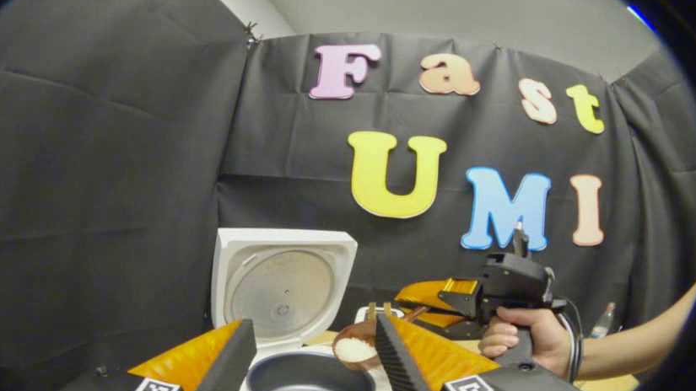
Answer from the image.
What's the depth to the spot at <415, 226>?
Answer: Around 92.8 cm.
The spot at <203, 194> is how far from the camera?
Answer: 91.0 cm from the camera.
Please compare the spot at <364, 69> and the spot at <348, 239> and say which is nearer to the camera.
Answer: The spot at <348, 239> is in front.
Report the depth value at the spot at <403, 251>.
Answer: Roughly 91.9 cm.
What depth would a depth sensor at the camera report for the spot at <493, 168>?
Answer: That's 91.7 cm.
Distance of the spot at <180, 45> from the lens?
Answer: Looks like 70.1 cm.
